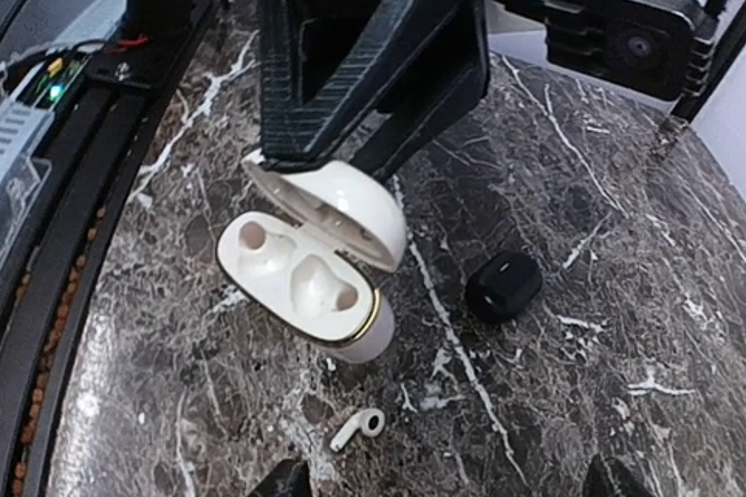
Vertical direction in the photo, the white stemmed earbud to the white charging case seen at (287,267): up.
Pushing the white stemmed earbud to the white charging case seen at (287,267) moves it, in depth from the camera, closer
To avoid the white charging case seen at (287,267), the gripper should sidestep right.
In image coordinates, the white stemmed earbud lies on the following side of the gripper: left.
